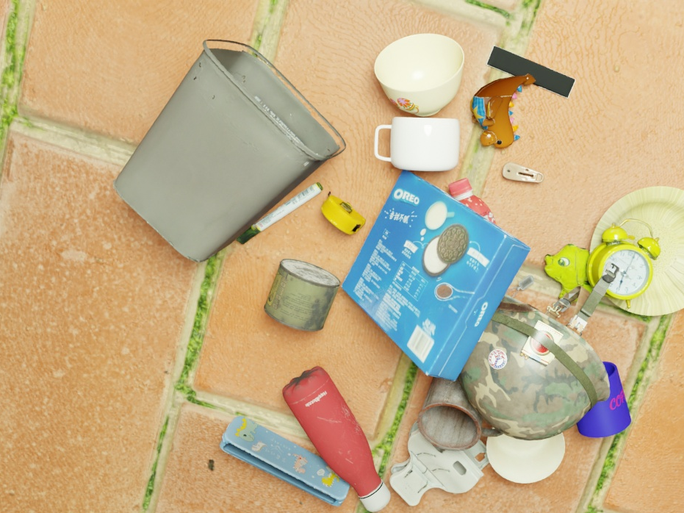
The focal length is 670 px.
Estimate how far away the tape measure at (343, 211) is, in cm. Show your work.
Opposite edges: (324, 201), (359, 229)
True span across the line of sight ≈ 6.4 cm
Apparent span = √((359 − 324)² + (229 − 201)²) = 45 px
Distance = focal length × true span ÷ apparent span = 670 × 6.4 ÷ 45 = 95.3 cm
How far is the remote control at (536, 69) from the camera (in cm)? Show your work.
Opposite edges: (490, 54), (571, 89)
True span across the line of sight ≈ 12.2 cm
Apparent span = √((571 − 490)² + (89 − 54)²) = 88 px
Distance = focal length × true span ÷ apparent span = 670 × 12.2 ÷ 88 = 92.9 cm
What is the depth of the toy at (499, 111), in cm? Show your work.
Opposite edges: (503, 78), (502, 148)
True span across the line of sight ≈ 9.7 cm
Apparent span = √((503 − 502)² + (148 − 78)²) = 70 px
Distance = focal length × true span ÷ apparent span = 670 × 9.7 ÷ 70 = 92.8 cm
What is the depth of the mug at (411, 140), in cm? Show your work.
Opposite edges: (373, 142), (460, 144)
True span across the line of sight ≈ 11.7 cm
Apparent span = √((460 − 373)² + (144 − 142)²) = 87 px
Distance = focal length × true span ÷ apparent span = 670 × 11.7 ÷ 87 = 90.1 cm
